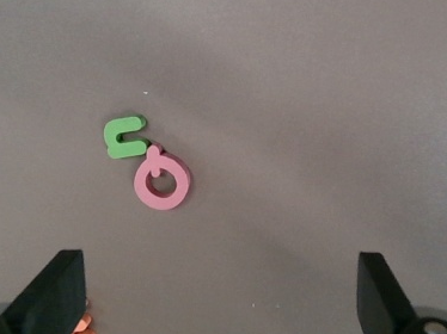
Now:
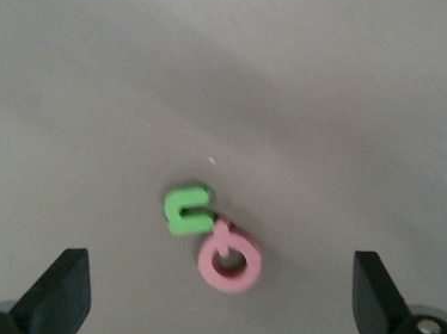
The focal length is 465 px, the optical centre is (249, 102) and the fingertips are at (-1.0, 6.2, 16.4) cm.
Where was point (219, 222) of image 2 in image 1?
[152, 147]
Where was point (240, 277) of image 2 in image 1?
[170, 194]
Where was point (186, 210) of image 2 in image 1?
[122, 137]
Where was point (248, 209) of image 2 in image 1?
[178, 137]
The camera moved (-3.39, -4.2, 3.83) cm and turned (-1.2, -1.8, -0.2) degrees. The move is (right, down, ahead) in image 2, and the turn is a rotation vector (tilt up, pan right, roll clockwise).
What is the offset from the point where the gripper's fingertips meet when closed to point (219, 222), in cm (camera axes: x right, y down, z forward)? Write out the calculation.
Match in image 1: (152, 147)
Lens distortion: small
Corrected for the turn = (152, 147) rotated by (1.2, 1.8, 0.2) degrees = (167, 137)
Shift in y = 137 - 222 = -85 px
Pixels from centre = 137 - 102 = 35 px
Depth = (focal length * move down - pixels from centre * move ahead) / shift = (465 * (-4.2) - 35 * 3.83) / (-85) = (-1953 - 134.05) / (-85) = -2087.05 / (-85) = 24.6 cm
Right of the camera = (x - centre x) * depth / focal length = (219 - 249) * 24.6 / 465 = -1.6 cm
Down from the camera = (y - centre y) * depth / focal length = (222 - 102) * 24.6 / 465 = 6.3 cm
From the fingertips = (right, down, depth) - fingertips = (-1.6, 6.3, 24.6) - (-1.0, 6.2, 16.4) = (-0.6, 0.1, 8.2) cm
Would the fingertips close on that exact spot? no
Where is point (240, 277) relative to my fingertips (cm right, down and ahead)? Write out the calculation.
Match in image 1: (170, 194)
Lens distortion: small
Corrected for the turn = (170, 194) rotated by (1.2, 1.8, 0.2) degrees = (185, 183)
Shift in y = 183 - 277 = -94 px
Pixels from centre = 183 - 102 = 81 px
Depth = (focal length * move down - pixels from centre * move ahead) / shift = (465 * (-4.2) - 81 * 3.83) / (-94) = (-1953 - 310.23) / (-94) = -2263.23 / (-94) = 24.1 cm
Right of the camera = (x - centre x) * depth / focal length = (240 - 249) * 24.1 / 465 = -0.5 cm
Down from the camera = (y - centre y) * depth / focal length = (277 - 102) * 24.1 / 465 = 9.1 cm
From the fingertips = (right, down, depth) - fingertips = (-0.5, 9.1, 24.1) - (-1.0, 6.2, 16.4) = (0.5, 2.9, 7.7) cm
Would the fingertips close on that exact spot? no
